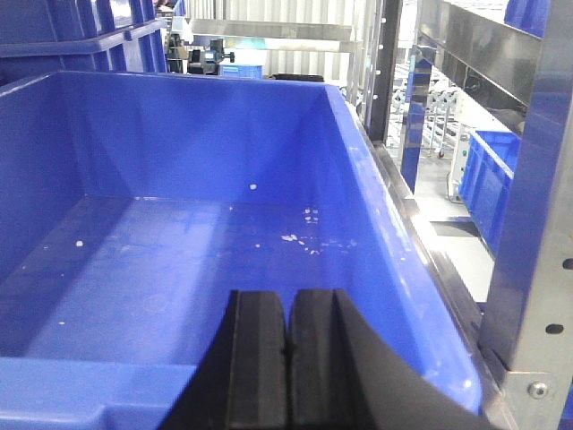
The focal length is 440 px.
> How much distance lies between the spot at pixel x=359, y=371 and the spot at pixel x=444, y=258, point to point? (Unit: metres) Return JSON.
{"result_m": 0.485}
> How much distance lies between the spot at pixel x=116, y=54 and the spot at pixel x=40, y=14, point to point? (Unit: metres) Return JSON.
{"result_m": 0.104}
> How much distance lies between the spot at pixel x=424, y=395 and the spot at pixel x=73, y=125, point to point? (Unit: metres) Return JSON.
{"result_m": 0.571}
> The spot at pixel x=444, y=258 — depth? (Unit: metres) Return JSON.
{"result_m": 0.527}
